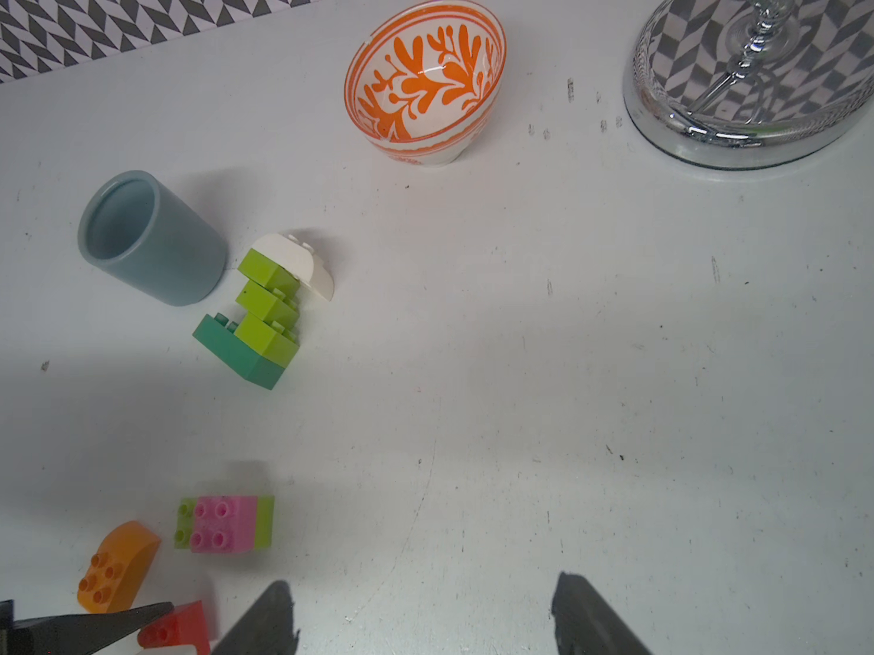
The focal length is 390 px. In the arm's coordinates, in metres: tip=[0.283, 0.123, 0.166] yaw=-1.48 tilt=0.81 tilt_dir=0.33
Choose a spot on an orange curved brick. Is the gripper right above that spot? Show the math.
Orange curved brick: at (118, 566)
Spot straight below the gripper: (467, 545)
Offset right in the picture ~ -0.232 m
Offset up in the picture ~ -0.017 m
Picture right, in the arm's axes = (cos(yaw), sin(yaw)) = (cos(-1.48), sin(-1.48)) = (0.091, -0.996)
Picture up, in the arm's axes = (-sin(yaw), cos(yaw)) = (0.996, 0.091)
Move = offset right * picture right + offset up * picture up = -0.232 * (0.091, -0.996) + (-0.017) * (0.996, 0.091) = (-0.038, 0.230) m
Goal = tip + move = (0.283, 0.123) + (-0.038, 0.230) = (0.245, 0.353) m
Distance to move = sqrt((-0.038)**2 + 0.230**2) = 0.233 m
Lined up (within 0.02 m)? 0.233 >= 0.02, so no
